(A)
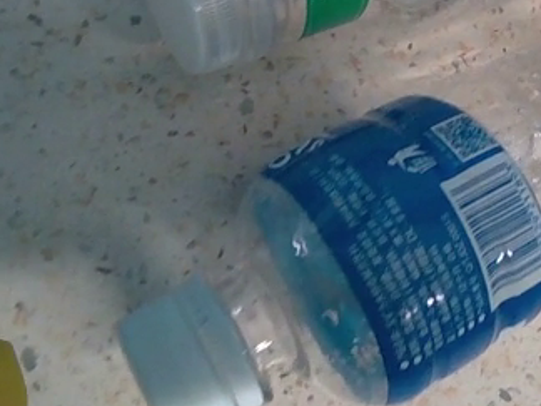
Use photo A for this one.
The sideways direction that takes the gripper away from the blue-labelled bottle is left.
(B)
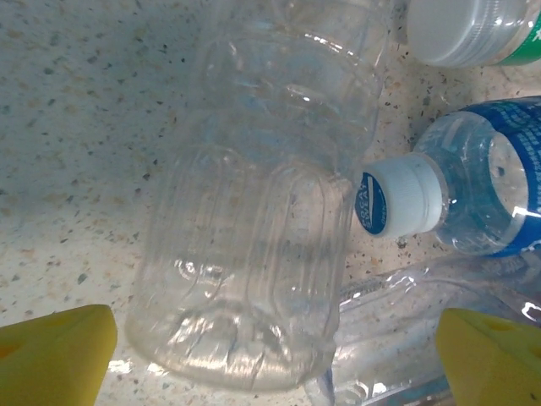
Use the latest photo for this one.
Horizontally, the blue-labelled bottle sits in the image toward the right.
